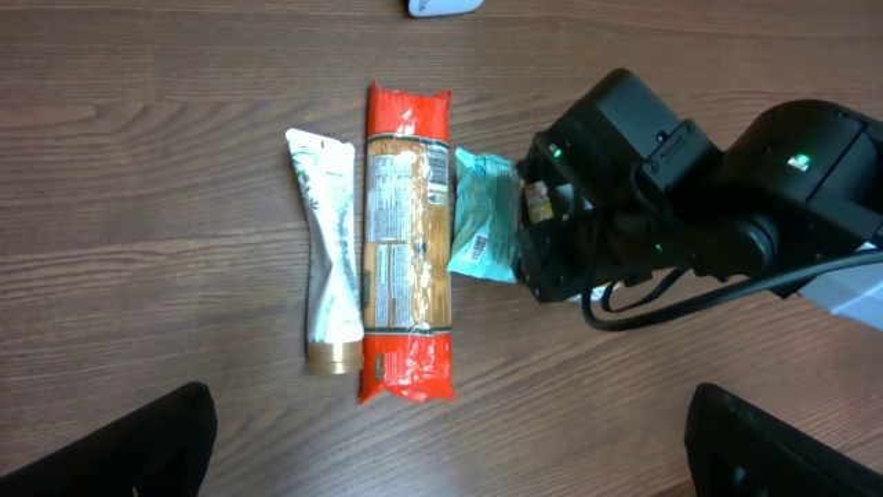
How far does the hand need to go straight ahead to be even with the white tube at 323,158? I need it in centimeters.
32.3 centimeters ahead.
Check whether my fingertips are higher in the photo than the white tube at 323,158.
No.
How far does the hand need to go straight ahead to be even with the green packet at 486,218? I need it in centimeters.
34.1 centimeters ahead.
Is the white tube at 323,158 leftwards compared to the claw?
yes
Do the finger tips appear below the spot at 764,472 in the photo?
No.
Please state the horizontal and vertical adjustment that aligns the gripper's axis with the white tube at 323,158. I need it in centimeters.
Move the gripper 10.6 centimeters left and 3.0 centimeters down.
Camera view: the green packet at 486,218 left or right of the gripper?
That's right.
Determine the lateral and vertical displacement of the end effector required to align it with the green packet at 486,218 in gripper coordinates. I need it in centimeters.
Move 4.3 centimeters right and 9.6 centimeters down.
